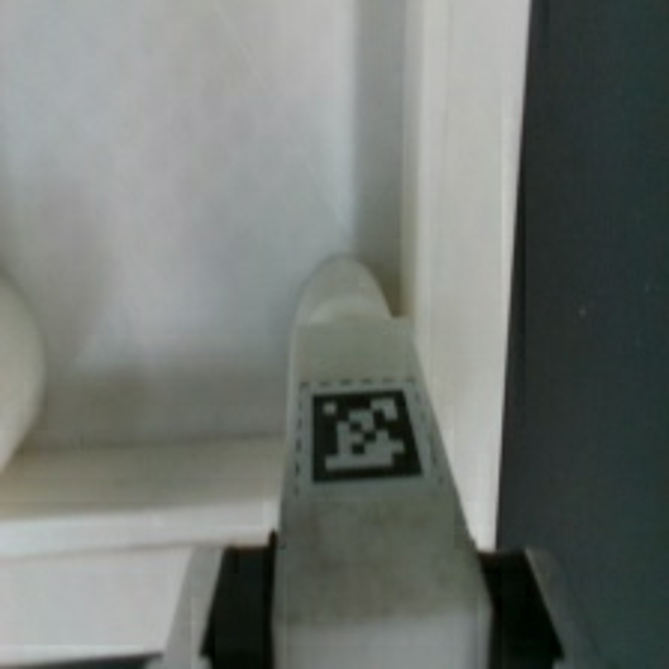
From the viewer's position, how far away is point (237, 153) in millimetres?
151

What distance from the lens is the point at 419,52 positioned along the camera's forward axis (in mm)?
125

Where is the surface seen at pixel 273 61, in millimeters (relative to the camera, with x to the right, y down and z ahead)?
(-21, -47, 147)

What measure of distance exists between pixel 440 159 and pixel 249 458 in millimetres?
83

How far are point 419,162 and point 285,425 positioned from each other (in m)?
0.073

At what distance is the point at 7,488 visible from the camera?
148 millimetres

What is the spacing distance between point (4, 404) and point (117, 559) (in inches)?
1.90

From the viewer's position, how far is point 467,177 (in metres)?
0.128

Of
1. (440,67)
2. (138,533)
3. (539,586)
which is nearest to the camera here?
(539,586)

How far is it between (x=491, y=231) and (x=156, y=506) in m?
0.109

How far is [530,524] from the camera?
18.2 centimetres

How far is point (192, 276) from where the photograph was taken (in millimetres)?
157

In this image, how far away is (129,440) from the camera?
0.166m

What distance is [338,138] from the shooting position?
5.97 inches

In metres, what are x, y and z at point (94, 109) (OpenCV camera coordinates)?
(-0.076, -0.038, 0.146)

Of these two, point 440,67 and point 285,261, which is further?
point 285,261

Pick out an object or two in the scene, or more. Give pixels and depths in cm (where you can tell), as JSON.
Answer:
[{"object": "held leg", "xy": [365, 434]}, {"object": "slab", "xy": [180, 210], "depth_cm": 15.3}]
